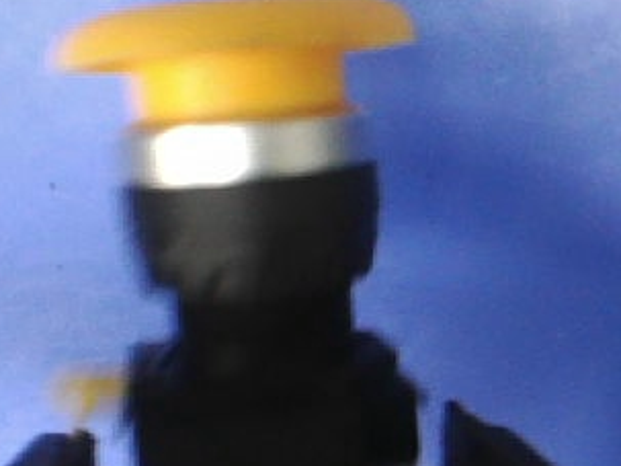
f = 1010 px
Question: In this picture, how far from the camera is the spot at [29, 269] (m)? Just the number.
Answer: 0.164

Question: Measure the spot at [25, 210] to the spot at [443, 405], straight line. Give it in m. Just the number.
Answer: 0.074

Question: Camera distance of the spot at [443, 405] (m)? Just the number.
Answer: 0.160

Question: If I'm looking through this camera, how far away is the spot at [52, 113] (m)? Just the number.
Answer: 0.155

Question: What depth does the camera see the spot at [507, 196] at (m)? Just the number.
Answer: 0.150

Question: depth of the spot at [25, 210]
Give it in m. Just the number.
Answer: 0.160

Question: Along the viewing direction, how far away is the spot at [349, 83] (m)? Just the number.
Answer: 0.148

